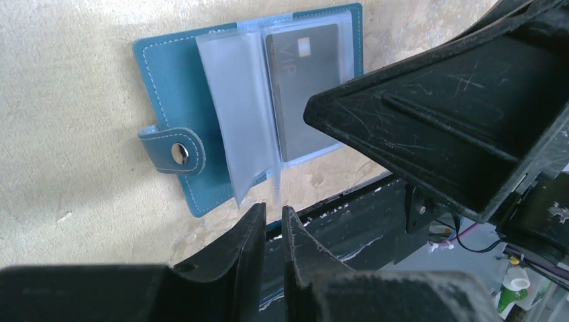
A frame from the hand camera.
(1) Should someone behind the camera, looking the same way, grab the card holder at x=166, y=53 with their right or left hand to avoid reaching across their body?
A: right
B: left
Solution: B: left
(2) If the arm reached for the image centre instead of the card holder at x=166, y=53, which way would it need to shift to reach the card holder at x=166, y=53, right or left?
A: left
B: right
Solution: A: left
